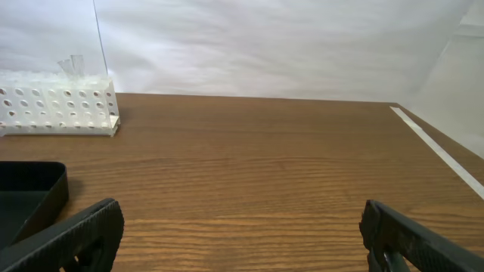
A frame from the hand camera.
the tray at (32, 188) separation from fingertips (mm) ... 340
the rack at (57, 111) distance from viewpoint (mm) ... 406
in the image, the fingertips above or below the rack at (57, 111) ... below
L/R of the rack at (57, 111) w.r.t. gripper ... left
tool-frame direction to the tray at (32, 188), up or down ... down
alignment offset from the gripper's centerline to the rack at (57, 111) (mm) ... left by 308, down by 79
